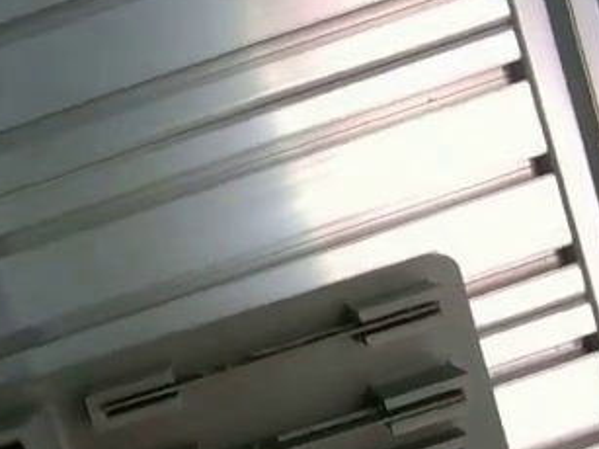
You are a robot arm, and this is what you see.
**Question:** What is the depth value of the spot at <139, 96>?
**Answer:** 31.3 cm

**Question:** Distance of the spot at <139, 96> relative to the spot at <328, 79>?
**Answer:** 7.7 cm

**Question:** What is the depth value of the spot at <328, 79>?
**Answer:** 32.4 cm

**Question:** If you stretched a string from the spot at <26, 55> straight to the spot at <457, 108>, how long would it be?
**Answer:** 17.7 cm

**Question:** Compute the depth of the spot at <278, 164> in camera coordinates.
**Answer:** 32.1 cm

